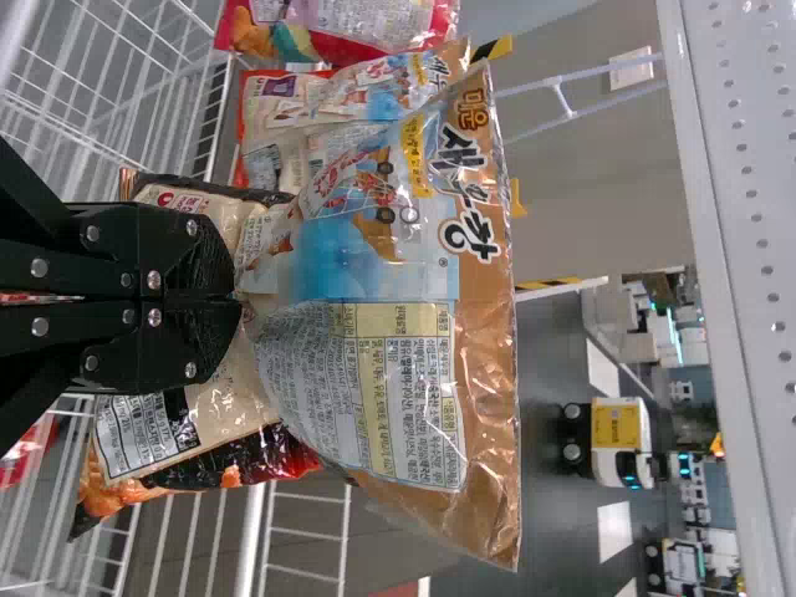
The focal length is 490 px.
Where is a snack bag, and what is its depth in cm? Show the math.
Location: (336, 31)
Opposite edges: (217, 32), (454, 32)
Apparent size = 454 - 217 = 237 px
Actual size ~ 21.8 cm
Depth = focal length * actual size / apparent size = 490 * 21.8 / 237 = 45.1 cm
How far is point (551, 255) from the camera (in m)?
1.920
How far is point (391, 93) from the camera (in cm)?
39.5
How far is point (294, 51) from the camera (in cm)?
46.2
